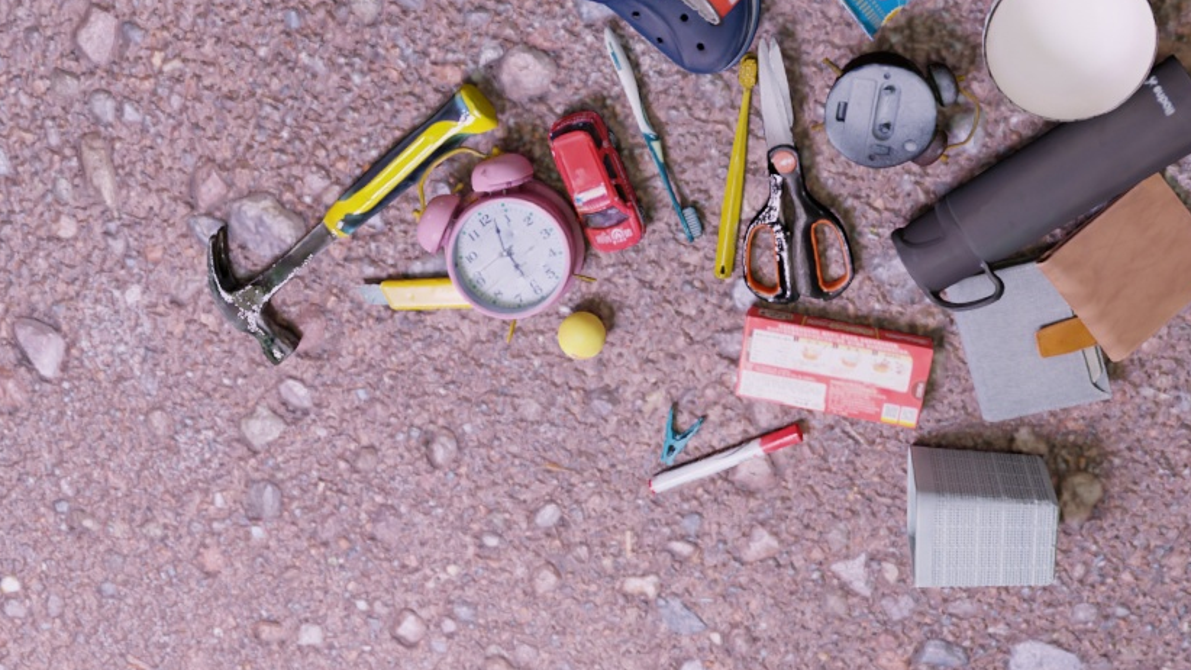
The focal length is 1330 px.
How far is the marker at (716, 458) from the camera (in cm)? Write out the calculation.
Opposite edges: (649, 486), (803, 431)
Actual span across the view ≈ 14.2 cm
Span in the image = √((803 - 649)² + (486 - 431)²) = 164 px
Distance from the camera = focal length · actual span / span in the image = 1330 · 14.2 / 164 = 115.2 cm
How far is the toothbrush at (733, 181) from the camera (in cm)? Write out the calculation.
Opposite edges: (751, 54), (721, 281)
Actual span across the view ≈ 18.2 cm
Span in the image = √((751 - 721)² + (281 - 54)²) = 229 px
Distance from the camera = focal length · actual span / span in the image = 1330 · 18.2 / 229 = 105.7 cm
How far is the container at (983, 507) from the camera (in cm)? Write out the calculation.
Opposite edges: (907, 515), (1059, 515)
Actual span across the view ≈ 12.3 cm
Span in the image = 1059 - 907 = 152 px
Distance from the camera = focal length · actual span / span in the image = 1330 · 12.3 / 152 = 107.6 cm
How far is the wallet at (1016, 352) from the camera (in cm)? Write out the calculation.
Opposite edges: (1007, 267), (1050, 411)
Actual span across the view ≈ 11.9 cm
Span in the image = √((1050 - 1007)² + (411 - 267)²) = 150 px
Distance from the camera = focal length · actual span / span in the image = 1330 · 11.9 / 150 = 105.5 cm
